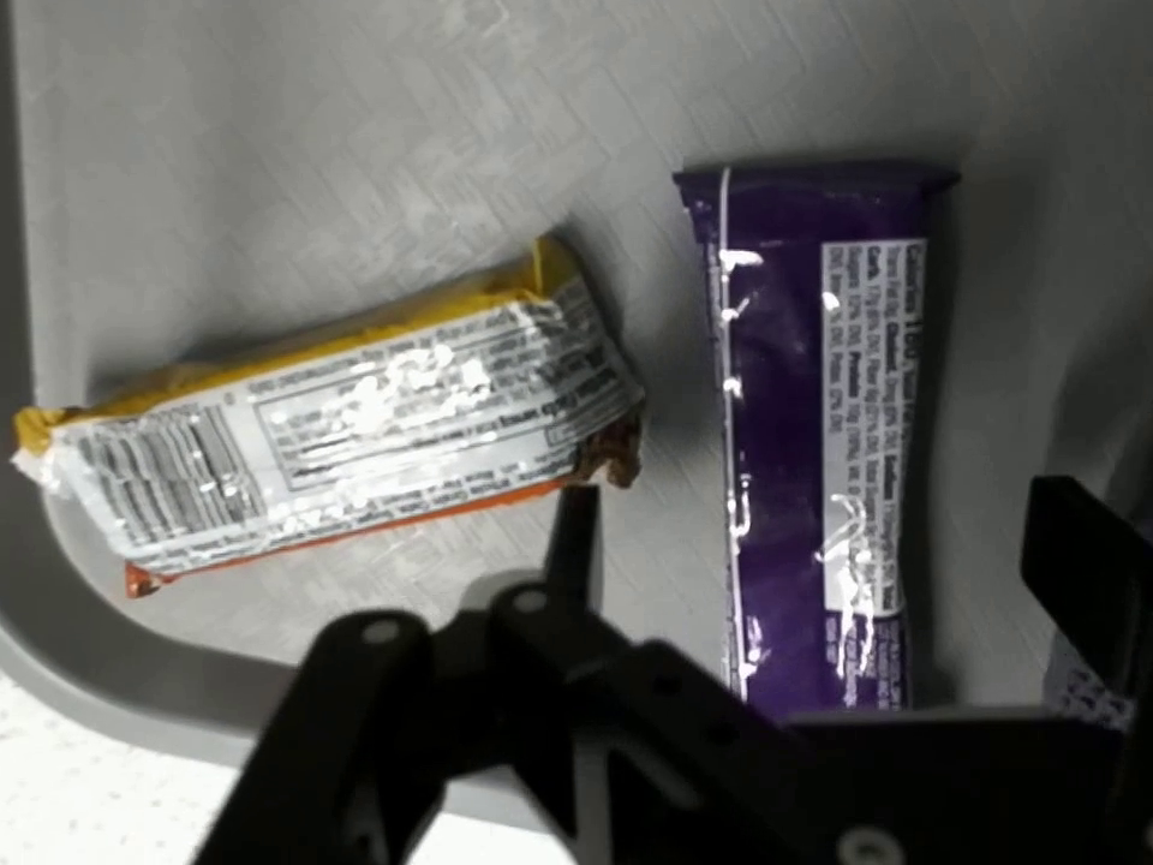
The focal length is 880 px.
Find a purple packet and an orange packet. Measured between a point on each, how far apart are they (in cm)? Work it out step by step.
Purple packet: at (812, 419), depth ~ 16.1 cm
Orange packet: at (356, 415), depth ~ 16.1 cm
Difference in the image plane ~ 8.4 cm
Depth difference = 16.1 - 16.1 = 0.0 cm
Total distance = sqrt(difference in the image plane**2 + depth difference**2) = sqrt(8.4**2 + 0.0**2) = 8.4 cm
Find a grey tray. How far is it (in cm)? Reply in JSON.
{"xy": [296, 156], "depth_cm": 17.3}
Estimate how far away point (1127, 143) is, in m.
0.159
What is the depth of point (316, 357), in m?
0.160
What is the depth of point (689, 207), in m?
0.158
